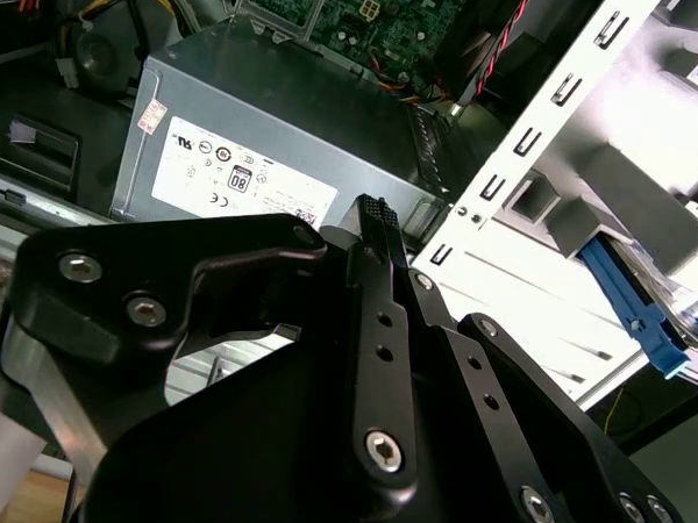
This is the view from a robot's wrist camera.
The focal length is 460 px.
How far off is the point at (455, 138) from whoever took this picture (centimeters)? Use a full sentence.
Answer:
The point at (455, 138) appears at a camera distance of 27.6 cm.
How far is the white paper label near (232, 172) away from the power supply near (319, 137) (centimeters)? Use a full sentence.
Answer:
From the white paper label near (232, 172) to the power supply near (319, 137) it is 4.3 cm.
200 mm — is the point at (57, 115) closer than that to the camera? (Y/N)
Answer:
N
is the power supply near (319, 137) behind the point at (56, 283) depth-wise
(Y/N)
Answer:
Y
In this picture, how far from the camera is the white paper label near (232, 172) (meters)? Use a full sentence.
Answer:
The white paper label near (232, 172) has a depth from the camera of 0.206 m.
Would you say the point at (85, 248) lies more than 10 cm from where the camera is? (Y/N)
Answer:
N
